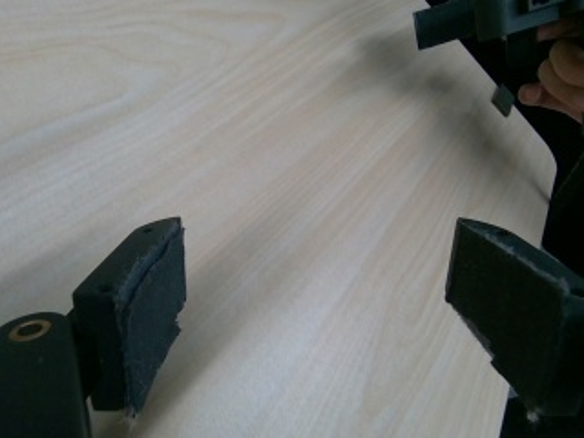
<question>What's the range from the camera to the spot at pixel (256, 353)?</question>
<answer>143 mm</answer>
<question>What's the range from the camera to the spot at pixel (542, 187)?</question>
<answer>345 mm</answer>
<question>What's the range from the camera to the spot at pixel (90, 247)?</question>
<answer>128 mm</answer>
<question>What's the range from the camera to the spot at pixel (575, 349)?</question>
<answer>68 mm</answer>
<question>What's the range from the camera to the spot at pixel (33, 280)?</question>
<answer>116 mm</answer>
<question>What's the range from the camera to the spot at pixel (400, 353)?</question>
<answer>180 mm</answer>
